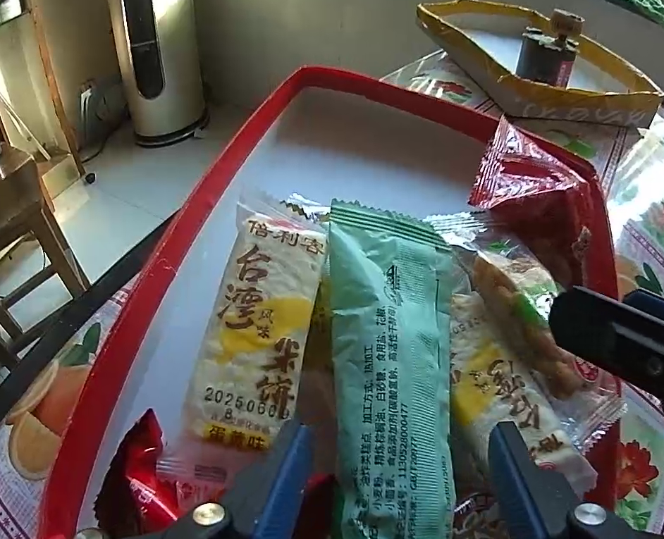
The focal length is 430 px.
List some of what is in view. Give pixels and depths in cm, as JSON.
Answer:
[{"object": "white-and-yellow rice cake packet", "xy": [256, 333], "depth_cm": 13.0}, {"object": "red packet", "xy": [529, 193], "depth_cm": 18.6}, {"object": "green packet", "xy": [389, 348], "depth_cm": 13.1}, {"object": "red tray", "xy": [234, 178], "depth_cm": 22.0}]

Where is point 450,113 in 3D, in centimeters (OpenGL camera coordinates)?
(7.1, 10.0, -25.4)

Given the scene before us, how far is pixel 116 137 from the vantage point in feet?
6.29

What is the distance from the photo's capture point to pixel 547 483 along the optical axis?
7.4cm

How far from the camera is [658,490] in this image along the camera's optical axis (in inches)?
6.16

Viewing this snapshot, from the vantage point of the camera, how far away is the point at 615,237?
9.83 inches

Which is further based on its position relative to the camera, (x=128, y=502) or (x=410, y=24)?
(x=410, y=24)

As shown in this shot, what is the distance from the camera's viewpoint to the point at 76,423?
0.436 ft

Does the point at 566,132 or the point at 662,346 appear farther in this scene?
the point at 566,132

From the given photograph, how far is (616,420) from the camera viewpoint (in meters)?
0.13

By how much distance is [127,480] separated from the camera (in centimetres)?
10.0

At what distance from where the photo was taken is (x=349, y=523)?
104mm

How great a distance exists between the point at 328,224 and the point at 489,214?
7.9 centimetres

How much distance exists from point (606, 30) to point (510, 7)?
2.465ft

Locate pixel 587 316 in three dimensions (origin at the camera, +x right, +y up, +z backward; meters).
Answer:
(0.069, -0.012, -0.103)

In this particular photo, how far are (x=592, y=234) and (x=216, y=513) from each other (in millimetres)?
232

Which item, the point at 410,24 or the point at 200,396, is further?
the point at 410,24

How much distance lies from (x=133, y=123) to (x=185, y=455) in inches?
80.41
